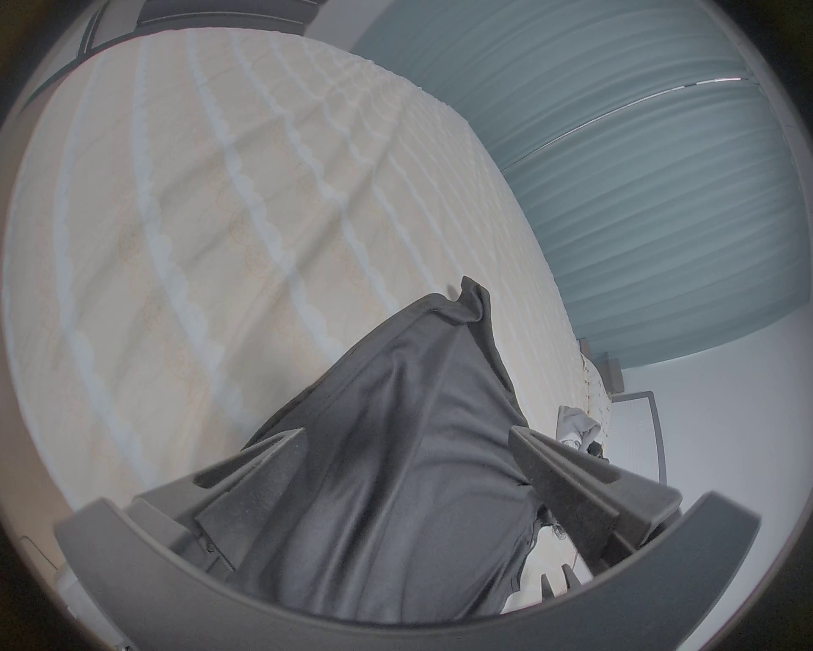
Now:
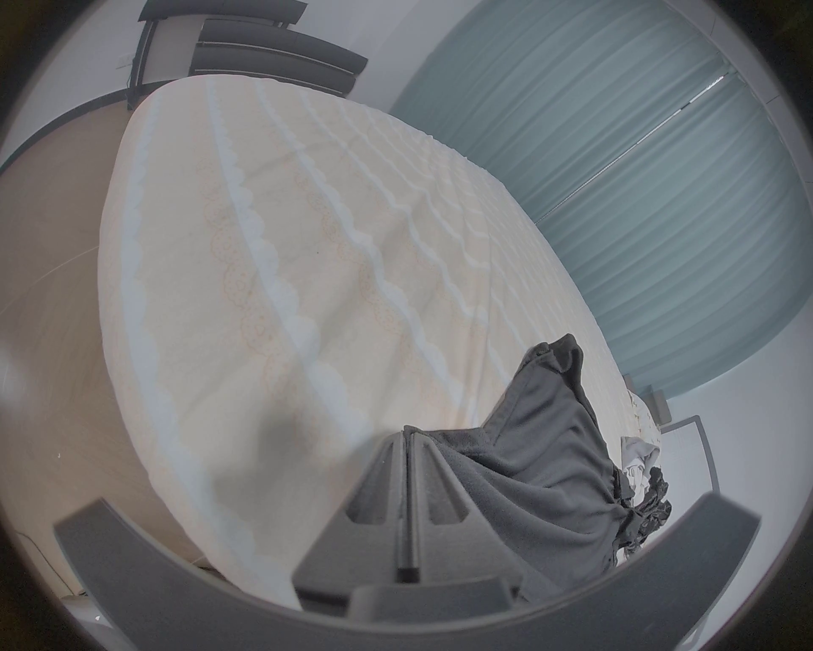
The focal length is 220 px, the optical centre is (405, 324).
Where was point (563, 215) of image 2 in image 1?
[536, 164]
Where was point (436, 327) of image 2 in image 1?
[207, 279]
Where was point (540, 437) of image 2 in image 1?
[369, 424]
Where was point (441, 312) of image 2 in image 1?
[223, 260]
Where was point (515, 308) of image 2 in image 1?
[394, 250]
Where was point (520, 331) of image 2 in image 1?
[389, 280]
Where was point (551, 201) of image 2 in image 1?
[525, 147]
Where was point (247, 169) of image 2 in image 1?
out of view
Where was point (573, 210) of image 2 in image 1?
[548, 160]
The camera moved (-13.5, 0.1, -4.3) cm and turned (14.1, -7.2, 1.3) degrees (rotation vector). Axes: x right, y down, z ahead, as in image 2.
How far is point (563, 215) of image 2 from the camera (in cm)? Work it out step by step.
In image 1: (536, 164)
Lens distortion: too large to triangulate
Depth: about 114.7 cm
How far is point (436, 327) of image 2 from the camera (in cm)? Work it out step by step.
In image 1: (207, 279)
Lens distortion: too large to triangulate
Depth: about 17.0 cm
